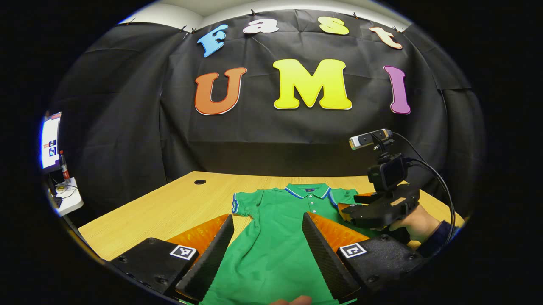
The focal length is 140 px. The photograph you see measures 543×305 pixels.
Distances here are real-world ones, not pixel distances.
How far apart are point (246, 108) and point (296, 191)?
449 mm

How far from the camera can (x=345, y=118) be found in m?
0.53

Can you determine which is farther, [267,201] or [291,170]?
[291,170]

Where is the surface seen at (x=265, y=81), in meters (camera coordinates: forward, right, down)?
(0.552, -0.022, -0.385)

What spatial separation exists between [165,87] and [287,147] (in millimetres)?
850

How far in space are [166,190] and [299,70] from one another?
838mm

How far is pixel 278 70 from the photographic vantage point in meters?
0.54

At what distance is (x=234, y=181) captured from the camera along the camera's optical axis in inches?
22.21

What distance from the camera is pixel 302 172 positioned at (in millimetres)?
609

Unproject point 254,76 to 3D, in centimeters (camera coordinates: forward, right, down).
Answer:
(55.2, -7.6, -42.7)

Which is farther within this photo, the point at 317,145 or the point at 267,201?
the point at 317,145

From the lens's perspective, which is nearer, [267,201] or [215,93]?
[267,201]

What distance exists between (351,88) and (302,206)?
625mm

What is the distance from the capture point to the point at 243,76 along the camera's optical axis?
1.826 feet

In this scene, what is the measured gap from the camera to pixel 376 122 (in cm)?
50.9

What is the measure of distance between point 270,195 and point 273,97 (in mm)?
460

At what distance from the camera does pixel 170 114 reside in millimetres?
589

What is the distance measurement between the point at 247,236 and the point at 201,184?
1.234 feet

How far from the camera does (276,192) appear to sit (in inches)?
17.64

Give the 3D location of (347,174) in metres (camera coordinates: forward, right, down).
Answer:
(0.586, 0.382, 0.114)

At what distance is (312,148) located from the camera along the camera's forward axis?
0.58 meters
